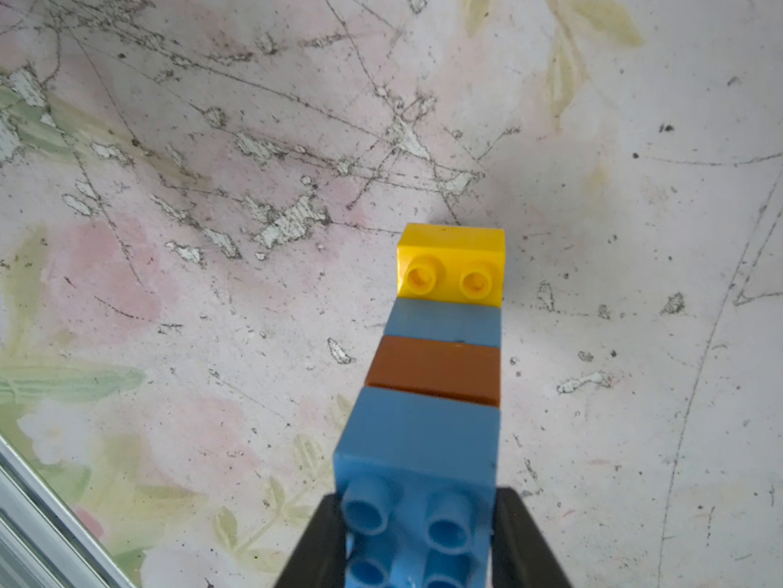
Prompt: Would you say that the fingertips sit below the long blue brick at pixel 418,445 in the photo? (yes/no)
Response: yes

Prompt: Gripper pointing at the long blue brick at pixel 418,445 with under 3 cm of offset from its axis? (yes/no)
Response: yes

